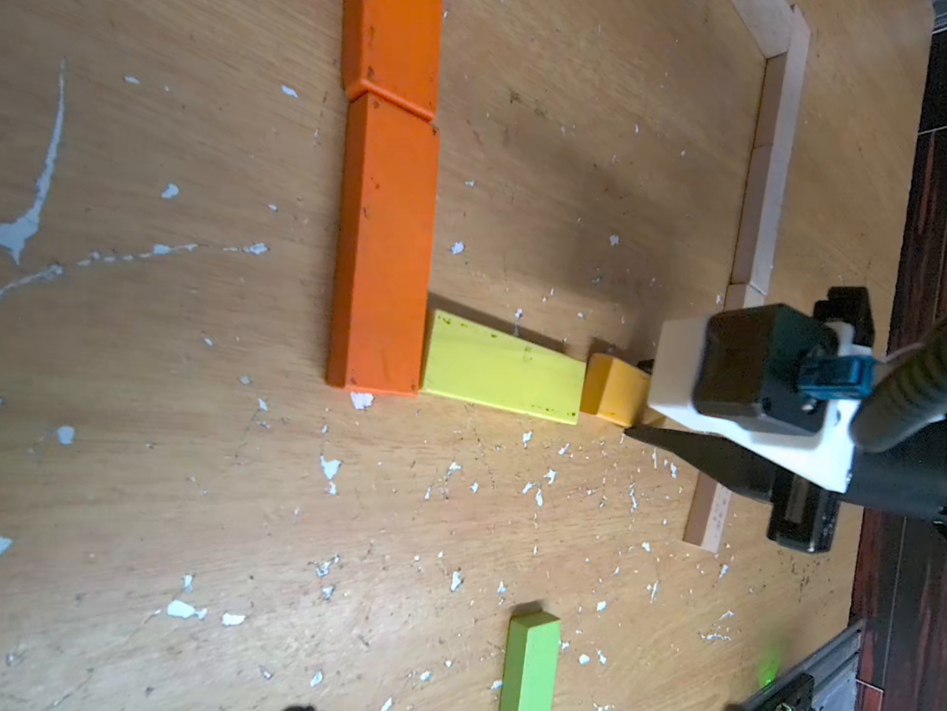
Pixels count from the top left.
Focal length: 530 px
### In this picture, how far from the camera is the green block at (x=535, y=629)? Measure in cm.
approximately 25.7 cm

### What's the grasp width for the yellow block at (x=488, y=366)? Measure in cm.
approximately 2.9 cm

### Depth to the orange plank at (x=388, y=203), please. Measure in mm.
approximately 179 mm

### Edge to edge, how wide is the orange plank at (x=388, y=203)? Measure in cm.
approximately 3.2 cm

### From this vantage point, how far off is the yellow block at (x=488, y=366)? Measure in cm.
approximately 21.7 cm

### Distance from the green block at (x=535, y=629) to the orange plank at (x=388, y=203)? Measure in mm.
approximately 188 mm

